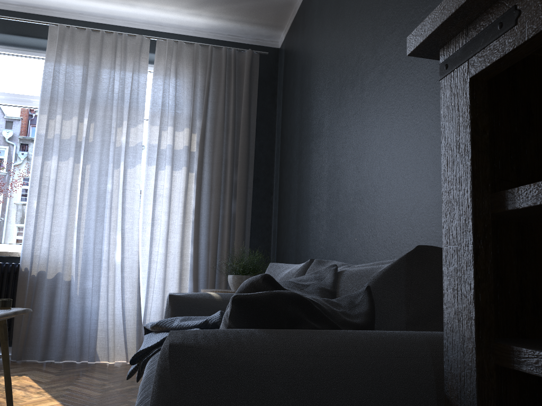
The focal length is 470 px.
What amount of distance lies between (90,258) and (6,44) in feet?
7.14

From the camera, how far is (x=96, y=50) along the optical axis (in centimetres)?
406

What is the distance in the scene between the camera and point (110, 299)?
3724 millimetres

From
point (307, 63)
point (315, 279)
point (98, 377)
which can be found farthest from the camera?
point (307, 63)

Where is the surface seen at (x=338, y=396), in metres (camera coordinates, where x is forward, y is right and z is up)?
(0.79, 0.11, -0.31)

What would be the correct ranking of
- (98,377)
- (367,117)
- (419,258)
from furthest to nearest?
1. (98,377)
2. (367,117)
3. (419,258)

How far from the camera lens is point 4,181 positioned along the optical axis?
13.5 ft

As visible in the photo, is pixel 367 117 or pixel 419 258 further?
pixel 367 117

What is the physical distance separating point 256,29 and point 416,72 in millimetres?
2865

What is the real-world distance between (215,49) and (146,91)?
740mm

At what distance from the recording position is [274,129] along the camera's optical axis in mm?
4480

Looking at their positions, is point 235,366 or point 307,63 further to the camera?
point 307,63

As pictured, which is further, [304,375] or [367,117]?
[367,117]

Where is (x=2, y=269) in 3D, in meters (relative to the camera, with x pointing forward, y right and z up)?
(3.73, -2.13, -0.47)

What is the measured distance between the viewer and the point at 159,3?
402cm

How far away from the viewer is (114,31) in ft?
13.4

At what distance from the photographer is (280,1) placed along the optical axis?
3916 millimetres

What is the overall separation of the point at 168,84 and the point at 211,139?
604mm

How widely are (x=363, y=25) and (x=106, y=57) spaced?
8.32 feet

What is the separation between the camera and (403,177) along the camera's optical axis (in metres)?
1.89

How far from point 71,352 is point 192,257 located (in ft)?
3.89

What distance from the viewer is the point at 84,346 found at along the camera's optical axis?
12.1 feet

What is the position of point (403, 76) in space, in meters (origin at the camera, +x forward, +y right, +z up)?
(1.95, 0.55, 0.56)
